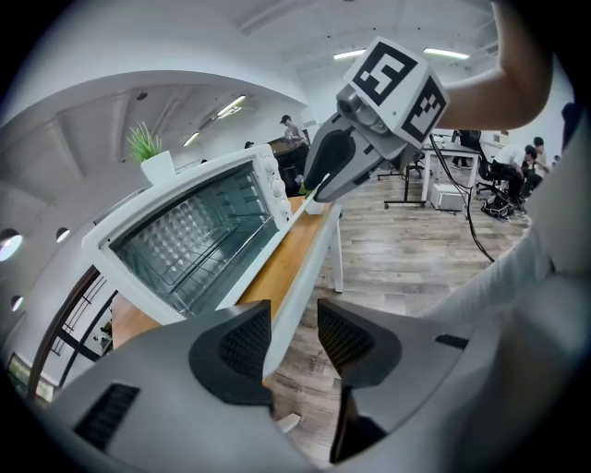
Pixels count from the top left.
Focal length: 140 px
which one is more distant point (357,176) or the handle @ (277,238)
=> the handle @ (277,238)
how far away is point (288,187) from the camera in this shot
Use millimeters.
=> approximately 1098mm
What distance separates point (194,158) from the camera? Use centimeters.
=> approximately 447.3cm
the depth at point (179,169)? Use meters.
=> approximately 4.036m
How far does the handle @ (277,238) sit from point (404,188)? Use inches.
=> approximately 98.6in
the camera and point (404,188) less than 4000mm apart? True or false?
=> true
